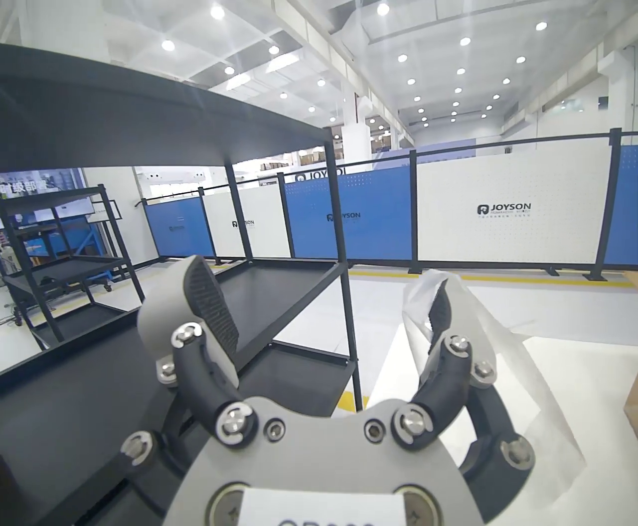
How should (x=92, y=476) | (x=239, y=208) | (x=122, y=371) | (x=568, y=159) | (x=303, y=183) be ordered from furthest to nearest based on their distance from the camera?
1. (x=303, y=183)
2. (x=568, y=159)
3. (x=239, y=208)
4. (x=122, y=371)
5. (x=92, y=476)

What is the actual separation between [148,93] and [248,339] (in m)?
0.33

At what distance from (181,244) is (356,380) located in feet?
12.43

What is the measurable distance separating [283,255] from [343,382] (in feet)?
7.97

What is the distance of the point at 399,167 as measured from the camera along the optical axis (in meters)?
2.22

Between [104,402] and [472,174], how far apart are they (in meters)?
2.48

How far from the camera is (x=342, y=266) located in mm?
673

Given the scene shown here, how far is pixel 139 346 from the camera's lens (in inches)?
15.94

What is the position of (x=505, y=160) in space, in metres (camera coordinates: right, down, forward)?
(1.460, -0.838, 1.863)

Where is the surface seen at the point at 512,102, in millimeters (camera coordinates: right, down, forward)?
(4035, -3490, 4789)

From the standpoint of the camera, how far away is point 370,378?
47.12 inches

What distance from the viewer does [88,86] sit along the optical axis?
0.18 meters

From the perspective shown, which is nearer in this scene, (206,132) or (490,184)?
(206,132)

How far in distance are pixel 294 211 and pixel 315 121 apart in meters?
4.05

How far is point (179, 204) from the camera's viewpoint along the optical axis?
11.290 ft

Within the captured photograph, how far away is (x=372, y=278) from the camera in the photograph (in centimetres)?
246.4

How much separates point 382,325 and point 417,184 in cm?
136.6

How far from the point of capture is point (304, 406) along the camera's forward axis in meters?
0.65

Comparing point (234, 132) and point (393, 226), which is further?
point (393, 226)

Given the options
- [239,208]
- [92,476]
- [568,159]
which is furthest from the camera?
[568,159]

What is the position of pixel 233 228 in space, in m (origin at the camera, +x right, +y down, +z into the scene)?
(-1.263, -0.475, 3.233)

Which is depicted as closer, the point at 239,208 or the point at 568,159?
the point at 239,208

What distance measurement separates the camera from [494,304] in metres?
1.72
